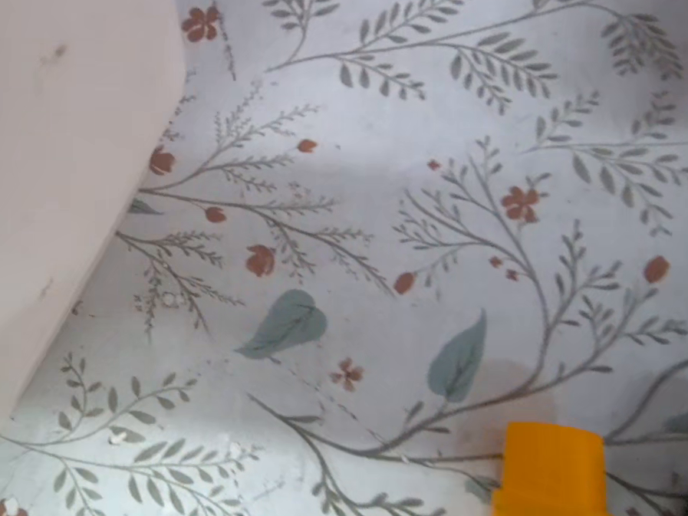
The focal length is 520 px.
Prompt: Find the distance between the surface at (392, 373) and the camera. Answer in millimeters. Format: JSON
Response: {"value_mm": 196}

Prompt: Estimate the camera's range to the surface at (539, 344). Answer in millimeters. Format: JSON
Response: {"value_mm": 208}

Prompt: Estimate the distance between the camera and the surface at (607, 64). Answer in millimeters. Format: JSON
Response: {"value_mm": 239}

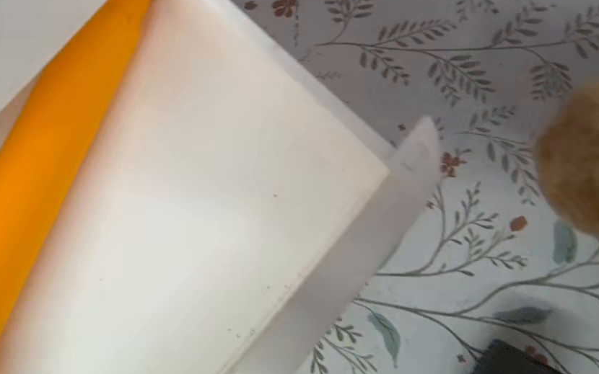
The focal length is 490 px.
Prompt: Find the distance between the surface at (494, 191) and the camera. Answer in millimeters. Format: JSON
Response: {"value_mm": 302}

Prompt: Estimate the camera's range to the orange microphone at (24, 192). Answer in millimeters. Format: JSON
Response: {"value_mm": 190}

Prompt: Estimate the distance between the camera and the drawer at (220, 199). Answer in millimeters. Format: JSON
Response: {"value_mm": 220}

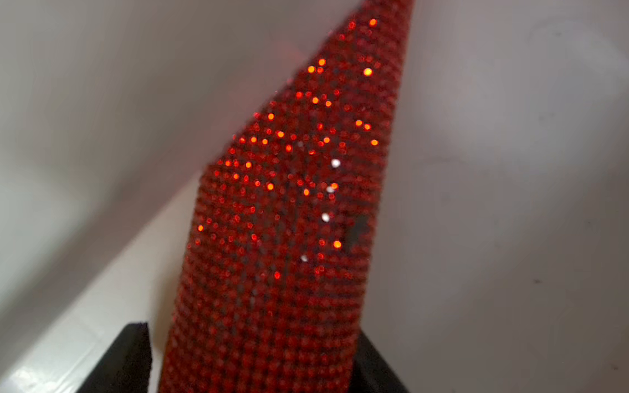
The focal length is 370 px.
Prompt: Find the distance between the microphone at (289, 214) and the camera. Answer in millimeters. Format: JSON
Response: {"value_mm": 75}

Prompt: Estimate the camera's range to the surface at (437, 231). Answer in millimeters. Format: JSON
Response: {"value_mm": 107}

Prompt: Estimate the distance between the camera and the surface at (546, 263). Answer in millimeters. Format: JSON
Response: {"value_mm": 111}

